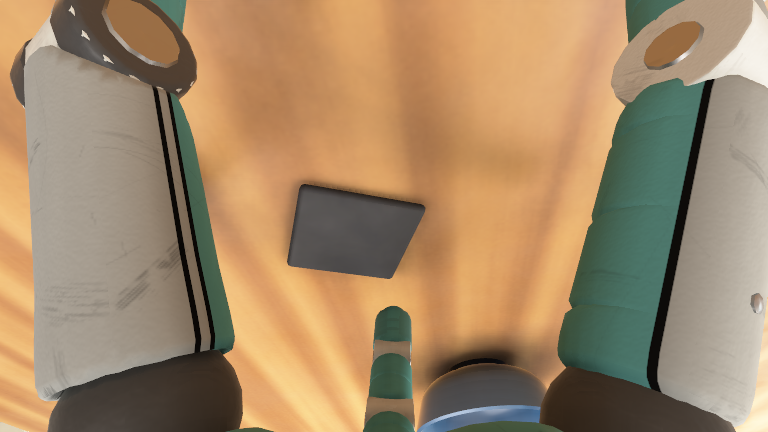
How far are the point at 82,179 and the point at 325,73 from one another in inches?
4.15

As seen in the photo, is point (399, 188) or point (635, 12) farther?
point (399, 188)

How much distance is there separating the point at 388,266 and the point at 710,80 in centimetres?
17.4

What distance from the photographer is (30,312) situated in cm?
24.3

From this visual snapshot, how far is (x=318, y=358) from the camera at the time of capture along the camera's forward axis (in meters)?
0.30

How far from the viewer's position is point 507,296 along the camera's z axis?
249 millimetres

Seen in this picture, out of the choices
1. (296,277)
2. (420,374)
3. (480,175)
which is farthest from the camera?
(420,374)

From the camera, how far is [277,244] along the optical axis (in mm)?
205

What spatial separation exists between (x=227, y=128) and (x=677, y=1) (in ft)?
0.46

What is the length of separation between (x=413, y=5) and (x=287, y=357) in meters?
0.26

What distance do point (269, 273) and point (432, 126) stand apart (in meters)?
0.12

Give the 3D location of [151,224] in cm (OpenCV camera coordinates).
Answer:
(-2.6, 0.1, 4.6)

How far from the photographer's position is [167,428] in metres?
0.04

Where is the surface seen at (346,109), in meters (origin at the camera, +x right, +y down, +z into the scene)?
(-0.014, -0.040, 0.150)

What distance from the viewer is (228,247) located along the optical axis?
0.20m

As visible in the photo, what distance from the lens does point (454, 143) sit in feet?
0.53

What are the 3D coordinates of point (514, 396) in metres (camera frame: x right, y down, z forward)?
(0.086, 0.120, 0.267)

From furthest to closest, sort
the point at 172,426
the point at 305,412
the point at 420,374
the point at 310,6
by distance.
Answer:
the point at 305,412, the point at 420,374, the point at 310,6, the point at 172,426

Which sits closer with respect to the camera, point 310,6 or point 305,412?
point 310,6

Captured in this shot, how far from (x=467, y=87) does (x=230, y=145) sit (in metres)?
0.09

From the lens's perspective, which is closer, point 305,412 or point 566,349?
point 566,349

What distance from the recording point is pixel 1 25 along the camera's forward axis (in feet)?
0.41

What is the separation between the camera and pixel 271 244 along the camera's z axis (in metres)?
0.20
